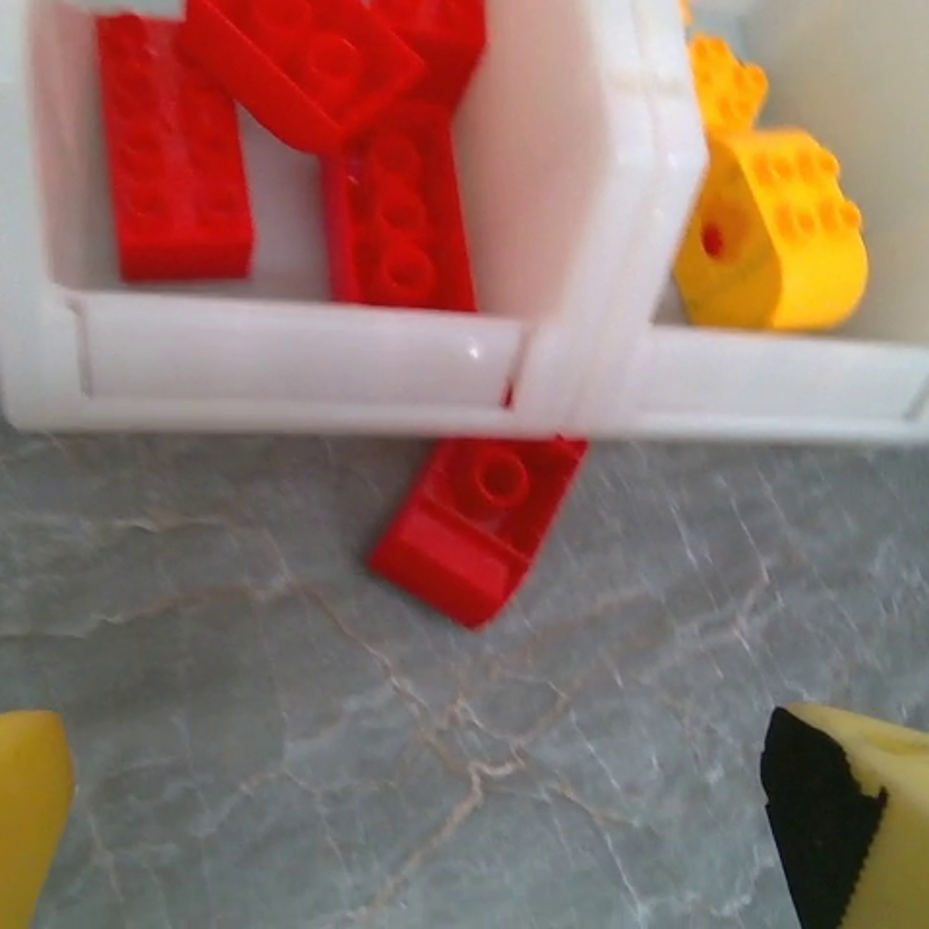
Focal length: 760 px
If every pixel's y were replaced by height minus y, which side would the red lego brick seen at (173, 134) land on, right or left?
(1) right (2) left
Answer: 2
Relative to the orange-yellow brick seen at (771, 252), is steering to the left a move away from or toward it?
(1) toward (2) away from
Answer: 2
If the image is split into two equal columns numbered 0 and 1 from the left, which holds the red lego brick seen at (173, 134), column 0 or column 1?
(1) column 1 (2) column 0
Answer: 2
